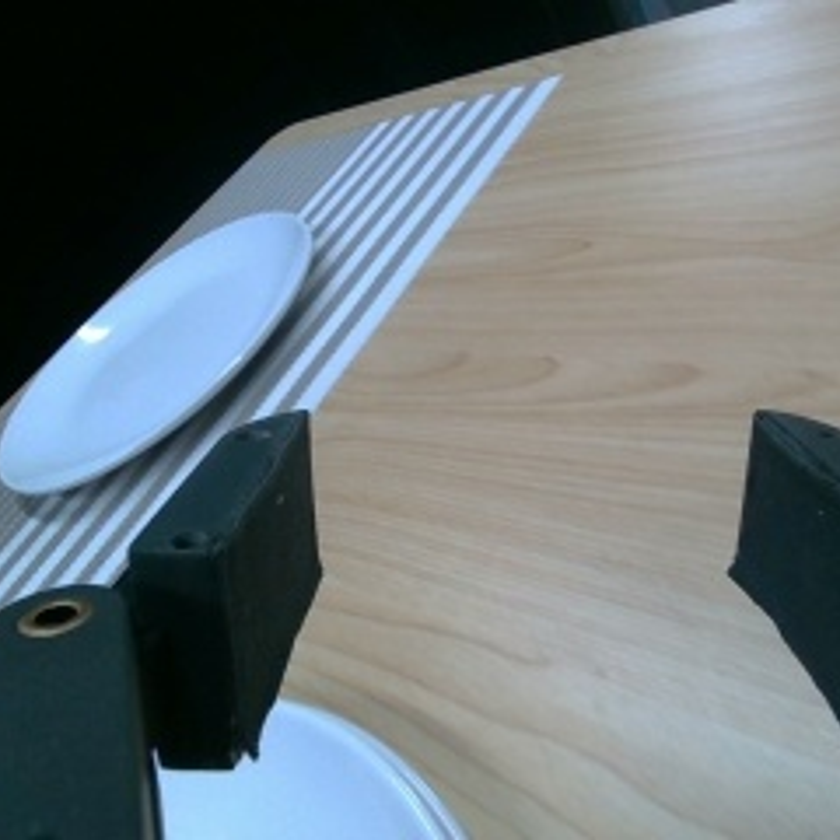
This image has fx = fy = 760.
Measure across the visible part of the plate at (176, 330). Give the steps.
Physical span ≈ 20.4 cm
Opposite edges: (4, 481), (305, 224)
Span in pixels = sqrt((305 - 4)^2 + (481 - 224)^2) = 396 px
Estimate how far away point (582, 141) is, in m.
0.35
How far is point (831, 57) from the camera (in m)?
0.29
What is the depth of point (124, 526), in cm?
32.9
